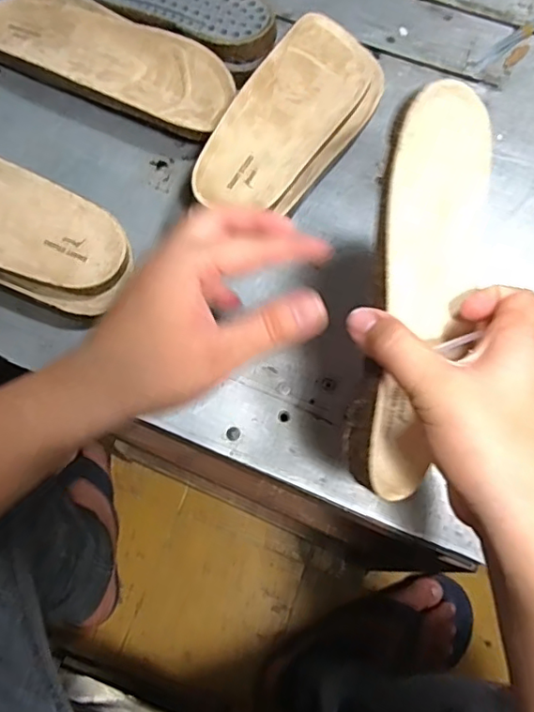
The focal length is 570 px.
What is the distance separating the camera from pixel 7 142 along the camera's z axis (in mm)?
548

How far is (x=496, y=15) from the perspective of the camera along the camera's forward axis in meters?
0.61

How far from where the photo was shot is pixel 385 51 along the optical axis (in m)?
0.59

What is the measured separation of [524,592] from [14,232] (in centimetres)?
44.1

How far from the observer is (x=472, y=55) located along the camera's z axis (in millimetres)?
586

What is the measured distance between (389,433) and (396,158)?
0.545 feet

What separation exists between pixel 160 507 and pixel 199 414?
1.551ft

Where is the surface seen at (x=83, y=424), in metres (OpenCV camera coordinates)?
(-0.098, 0.036, 0.311)

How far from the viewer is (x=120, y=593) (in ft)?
2.75

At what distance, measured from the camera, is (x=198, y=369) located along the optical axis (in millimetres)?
316

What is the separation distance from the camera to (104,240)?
47.8 centimetres

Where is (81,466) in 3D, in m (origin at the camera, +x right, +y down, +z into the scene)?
(-0.262, 0.154, 0.829)

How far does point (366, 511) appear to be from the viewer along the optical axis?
43.6 cm

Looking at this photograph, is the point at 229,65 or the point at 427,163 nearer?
the point at 427,163

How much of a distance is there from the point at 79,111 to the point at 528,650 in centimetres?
56.6

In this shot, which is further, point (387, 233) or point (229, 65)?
point (229, 65)

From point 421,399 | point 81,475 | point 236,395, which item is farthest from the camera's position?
point 81,475

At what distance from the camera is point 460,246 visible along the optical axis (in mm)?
386

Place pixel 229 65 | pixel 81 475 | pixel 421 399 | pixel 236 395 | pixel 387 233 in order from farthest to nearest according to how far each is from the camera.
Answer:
1. pixel 81 475
2. pixel 229 65
3. pixel 236 395
4. pixel 387 233
5. pixel 421 399

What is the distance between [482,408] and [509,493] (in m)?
0.04

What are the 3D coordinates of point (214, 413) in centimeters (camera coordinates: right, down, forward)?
(-4.1, 4.4, 45.6)

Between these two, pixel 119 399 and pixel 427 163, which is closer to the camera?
pixel 119 399

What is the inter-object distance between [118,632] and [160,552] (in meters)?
0.11
